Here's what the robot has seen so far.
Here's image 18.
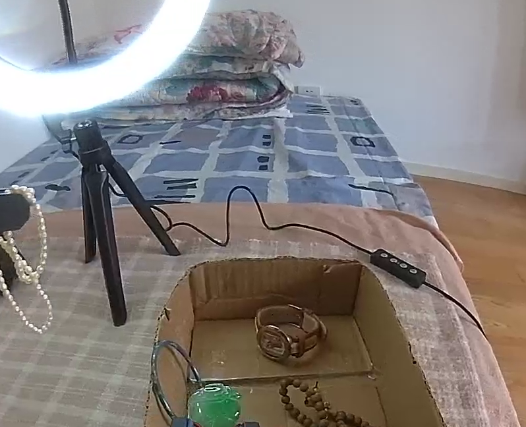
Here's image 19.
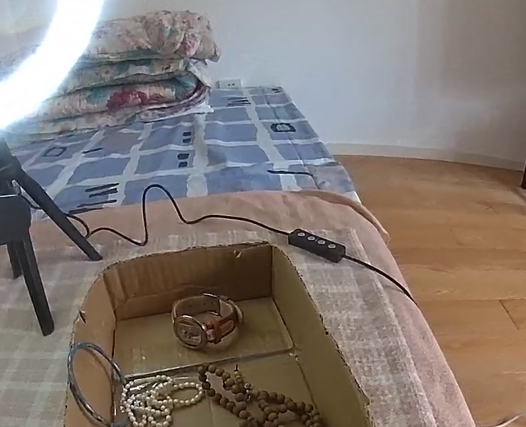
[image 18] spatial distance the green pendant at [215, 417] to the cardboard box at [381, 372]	23 cm
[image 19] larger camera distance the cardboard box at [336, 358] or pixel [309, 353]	Pixel [309, 353]
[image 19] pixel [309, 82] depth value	160 cm
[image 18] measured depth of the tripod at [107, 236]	38 cm
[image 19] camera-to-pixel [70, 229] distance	43 cm
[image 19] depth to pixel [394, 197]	138 cm
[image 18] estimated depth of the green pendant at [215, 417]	11 cm
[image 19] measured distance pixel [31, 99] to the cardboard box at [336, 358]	32 cm
